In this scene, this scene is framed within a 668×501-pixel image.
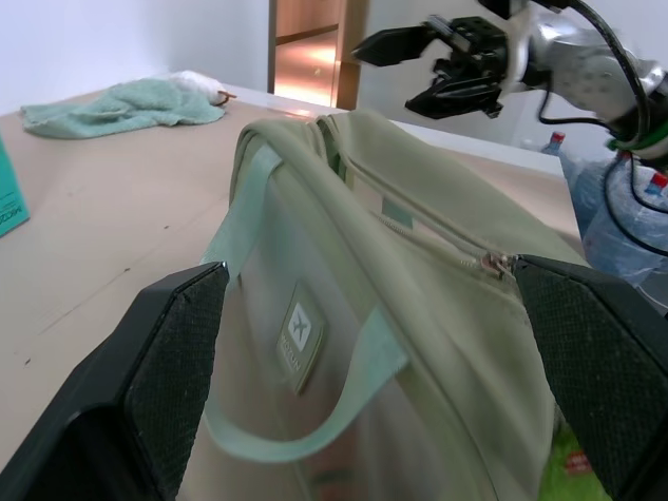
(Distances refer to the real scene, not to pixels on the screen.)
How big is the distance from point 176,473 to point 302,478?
14.8cm

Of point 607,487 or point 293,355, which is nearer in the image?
point 607,487

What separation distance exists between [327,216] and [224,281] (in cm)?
6.7

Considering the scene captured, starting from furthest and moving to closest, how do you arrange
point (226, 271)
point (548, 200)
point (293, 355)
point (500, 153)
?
point (500, 153) → point (548, 200) → point (293, 355) → point (226, 271)

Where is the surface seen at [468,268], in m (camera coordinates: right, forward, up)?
(0.048, 0.149, -0.006)

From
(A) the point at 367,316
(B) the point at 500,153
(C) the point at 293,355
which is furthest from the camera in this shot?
(B) the point at 500,153

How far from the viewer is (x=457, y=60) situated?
1.095 feet

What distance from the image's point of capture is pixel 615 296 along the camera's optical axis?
0.070m

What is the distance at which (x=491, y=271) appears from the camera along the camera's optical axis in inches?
5.52

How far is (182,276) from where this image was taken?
8.8cm

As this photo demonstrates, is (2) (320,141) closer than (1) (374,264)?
No

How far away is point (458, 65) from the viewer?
333 millimetres

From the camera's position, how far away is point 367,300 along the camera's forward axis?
0.135m

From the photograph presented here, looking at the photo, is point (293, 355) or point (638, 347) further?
point (293, 355)

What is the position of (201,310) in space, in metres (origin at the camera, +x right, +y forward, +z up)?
(-0.027, 0.085, -0.012)

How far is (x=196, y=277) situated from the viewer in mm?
88

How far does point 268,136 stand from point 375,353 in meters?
0.120

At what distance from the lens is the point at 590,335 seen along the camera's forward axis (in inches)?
2.81

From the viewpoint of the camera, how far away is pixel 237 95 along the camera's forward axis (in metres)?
0.790

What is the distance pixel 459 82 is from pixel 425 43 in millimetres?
64

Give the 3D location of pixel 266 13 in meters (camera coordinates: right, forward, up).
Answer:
(-0.188, 1.150, 0.665)

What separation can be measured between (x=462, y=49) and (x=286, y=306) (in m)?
0.262

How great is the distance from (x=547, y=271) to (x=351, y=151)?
15.2cm
